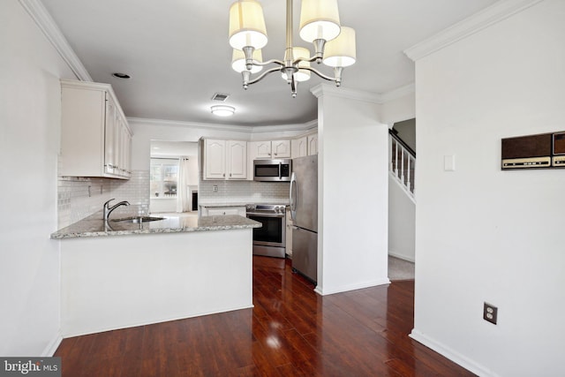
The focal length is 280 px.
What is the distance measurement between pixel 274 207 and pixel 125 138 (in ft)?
8.51

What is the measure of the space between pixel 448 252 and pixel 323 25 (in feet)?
6.12

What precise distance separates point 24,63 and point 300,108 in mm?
3253

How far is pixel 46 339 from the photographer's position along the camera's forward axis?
2.07 m

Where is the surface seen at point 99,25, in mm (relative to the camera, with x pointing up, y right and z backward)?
(1216, -1364, -2115)

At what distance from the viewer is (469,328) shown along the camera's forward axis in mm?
2033

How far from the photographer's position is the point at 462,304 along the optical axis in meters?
2.09

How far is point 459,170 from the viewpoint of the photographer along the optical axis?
2.12m

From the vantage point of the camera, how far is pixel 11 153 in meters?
1.60

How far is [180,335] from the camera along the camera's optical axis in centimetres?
243

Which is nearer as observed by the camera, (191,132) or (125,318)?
(125,318)

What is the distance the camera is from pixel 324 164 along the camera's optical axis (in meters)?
3.37

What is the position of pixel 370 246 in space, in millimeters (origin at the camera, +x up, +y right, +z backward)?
(-756, 1139, -3686)

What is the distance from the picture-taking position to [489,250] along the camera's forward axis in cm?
193

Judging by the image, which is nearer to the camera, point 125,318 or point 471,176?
point 471,176

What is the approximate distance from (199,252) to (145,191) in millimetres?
2892

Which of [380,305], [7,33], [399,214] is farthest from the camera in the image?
[399,214]

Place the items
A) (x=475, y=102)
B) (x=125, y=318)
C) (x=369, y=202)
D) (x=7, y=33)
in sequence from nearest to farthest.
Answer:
(x=7, y=33), (x=475, y=102), (x=125, y=318), (x=369, y=202)

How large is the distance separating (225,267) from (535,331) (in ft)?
7.96

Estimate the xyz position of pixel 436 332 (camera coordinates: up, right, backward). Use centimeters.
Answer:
(-114, 122, -226)

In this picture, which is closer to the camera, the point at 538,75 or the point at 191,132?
the point at 538,75

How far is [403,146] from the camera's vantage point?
16.6 feet

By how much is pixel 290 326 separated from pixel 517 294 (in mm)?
1733
